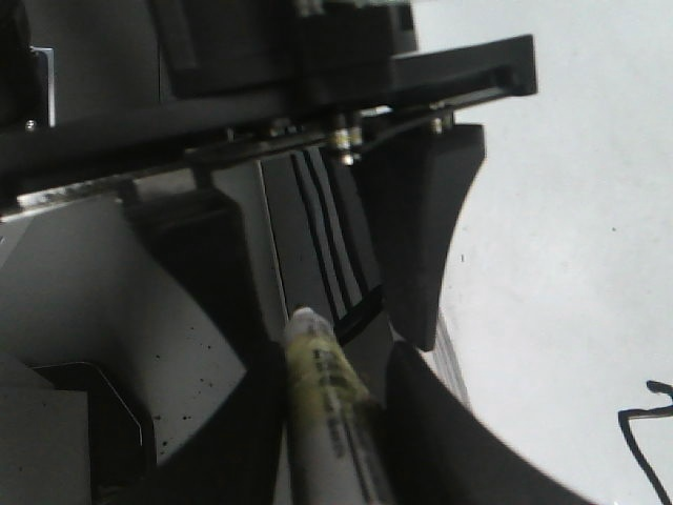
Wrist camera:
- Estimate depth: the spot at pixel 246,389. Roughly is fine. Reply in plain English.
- 89mm, roughly.
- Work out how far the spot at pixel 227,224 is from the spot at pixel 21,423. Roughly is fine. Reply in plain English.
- Just about 854mm.
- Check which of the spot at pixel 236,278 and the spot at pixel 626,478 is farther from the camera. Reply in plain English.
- That's the spot at pixel 626,478.
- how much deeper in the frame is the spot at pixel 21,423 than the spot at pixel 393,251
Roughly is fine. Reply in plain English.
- Roughly 614mm farther from the camera.
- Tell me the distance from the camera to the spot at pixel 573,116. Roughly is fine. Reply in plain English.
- It's about 283mm away.
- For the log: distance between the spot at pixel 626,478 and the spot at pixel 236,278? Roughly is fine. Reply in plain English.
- roughly 202mm
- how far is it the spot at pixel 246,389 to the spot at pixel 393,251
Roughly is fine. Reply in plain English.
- Just about 102mm.
